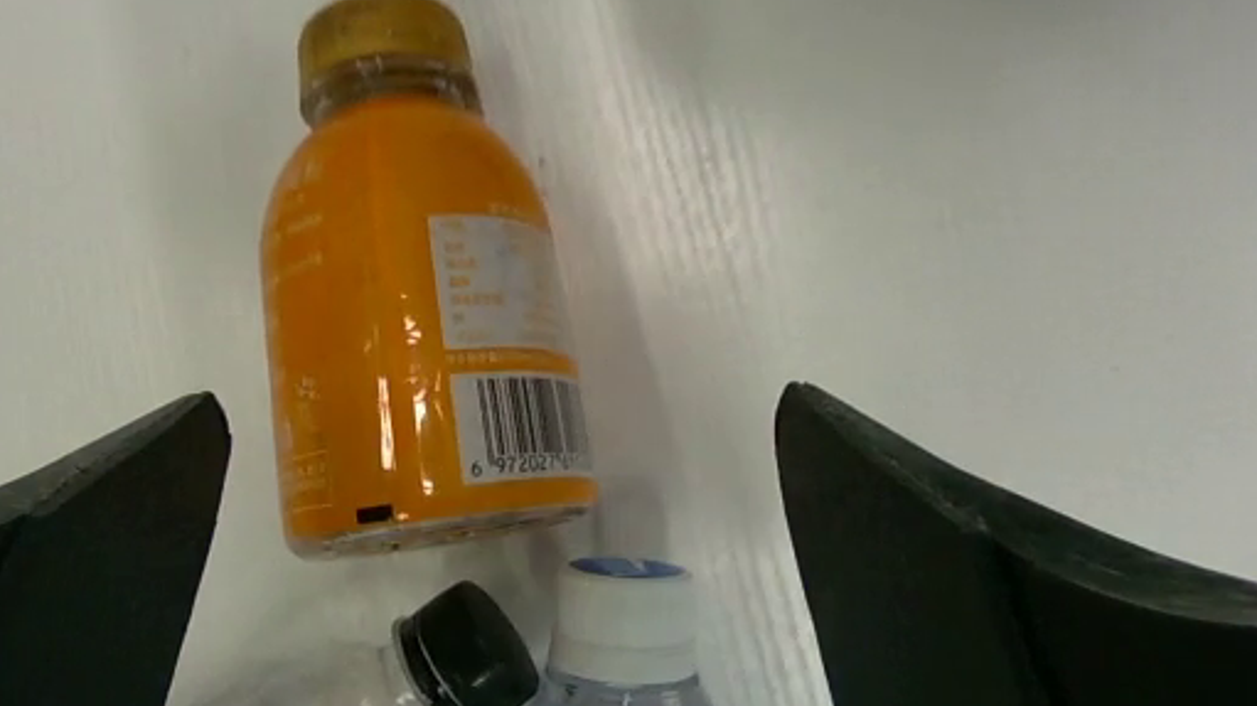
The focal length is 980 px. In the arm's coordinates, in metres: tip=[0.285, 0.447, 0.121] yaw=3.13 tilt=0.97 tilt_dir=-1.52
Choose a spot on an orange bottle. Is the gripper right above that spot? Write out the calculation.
Orange bottle: at (414, 311)
Where the gripper would land: (519, 403)
Error right in the picture ~ -0.019 m
Error up in the picture ~ 0.017 m
Picture right, in the arm's axes = (cos(yaw), sin(yaw)) = (cos(3.13), sin(3.13)) = (-1.000, 0.012)
Picture up, in the arm's axes = (-sin(yaw), cos(yaw)) = (-0.012, -1.000)
Move = error right * picture right + error up * picture up = -0.019 * (-1.000, 0.012) + 0.017 * (-0.012, -1.000) = (0.019, -0.017) m
New position = tip + move = (0.285, 0.447) + (0.019, -0.017) = (0.304, 0.430) m
Length of the move = sqrt(0.019**2 + (-0.017)**2) = 0.025 m
Lined up (within 0.02 m)? 0.025 >= 0.02, so no
